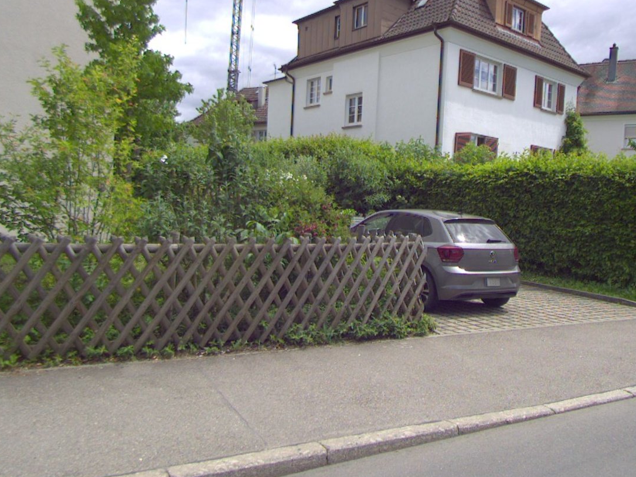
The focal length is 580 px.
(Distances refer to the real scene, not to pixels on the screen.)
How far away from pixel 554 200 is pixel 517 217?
38.5 inches

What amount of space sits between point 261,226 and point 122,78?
78.0 inches

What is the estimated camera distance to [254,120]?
47698mm

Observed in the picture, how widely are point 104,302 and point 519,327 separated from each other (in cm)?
499

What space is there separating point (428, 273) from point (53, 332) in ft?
16.0

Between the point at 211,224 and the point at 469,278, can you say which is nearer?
the point at 211,224

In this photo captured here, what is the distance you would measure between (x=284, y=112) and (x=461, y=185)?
1637 centimetres

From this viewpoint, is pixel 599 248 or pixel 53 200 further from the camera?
pixel 599 248

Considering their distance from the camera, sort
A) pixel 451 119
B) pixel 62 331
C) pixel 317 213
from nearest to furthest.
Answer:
pixel 62 331, pixel 317 213, pixel 451 119

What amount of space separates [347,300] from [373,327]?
2.87ft

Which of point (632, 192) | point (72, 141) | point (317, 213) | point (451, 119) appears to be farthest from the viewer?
point (451, 119)

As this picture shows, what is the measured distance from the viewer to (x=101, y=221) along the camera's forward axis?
18.0 ft

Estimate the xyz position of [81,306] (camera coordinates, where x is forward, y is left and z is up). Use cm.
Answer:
(559, 224, -62)

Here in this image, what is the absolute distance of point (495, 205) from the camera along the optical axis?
13.5 m

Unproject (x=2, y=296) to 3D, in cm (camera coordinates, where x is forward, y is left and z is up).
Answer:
(581, 310, -55)

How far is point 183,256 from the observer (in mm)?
5881

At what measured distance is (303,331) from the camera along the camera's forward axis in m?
6.09

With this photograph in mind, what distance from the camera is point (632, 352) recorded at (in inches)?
256

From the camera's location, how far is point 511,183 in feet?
43.1

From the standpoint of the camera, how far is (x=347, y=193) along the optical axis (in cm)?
1548

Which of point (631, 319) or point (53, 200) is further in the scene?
point (631, 319)

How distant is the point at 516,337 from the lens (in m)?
6.75

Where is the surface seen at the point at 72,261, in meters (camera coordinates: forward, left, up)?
(4.91, 2.04, -0.18)
